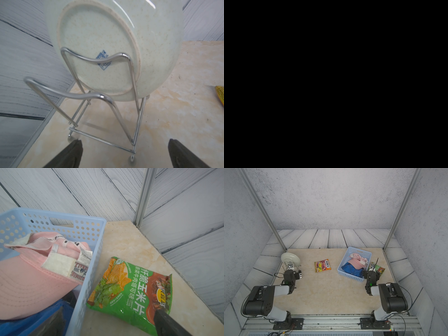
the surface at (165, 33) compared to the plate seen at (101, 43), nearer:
the surface at (165, 33)
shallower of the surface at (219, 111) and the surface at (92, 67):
the surface at (92, 67)
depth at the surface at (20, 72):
23.1 cm
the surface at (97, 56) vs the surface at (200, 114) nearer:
the surface at (97, 56)
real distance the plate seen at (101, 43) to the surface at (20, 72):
23.0 cm
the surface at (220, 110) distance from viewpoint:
15.0 cm
